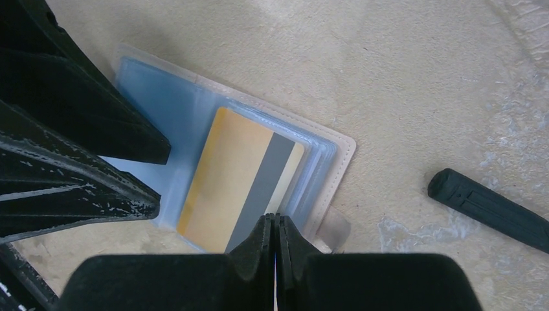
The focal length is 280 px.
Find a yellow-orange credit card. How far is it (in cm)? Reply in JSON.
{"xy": [250, 158], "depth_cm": 15.6}
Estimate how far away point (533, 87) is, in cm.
14.0
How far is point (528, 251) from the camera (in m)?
0.15
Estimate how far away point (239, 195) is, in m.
0.16
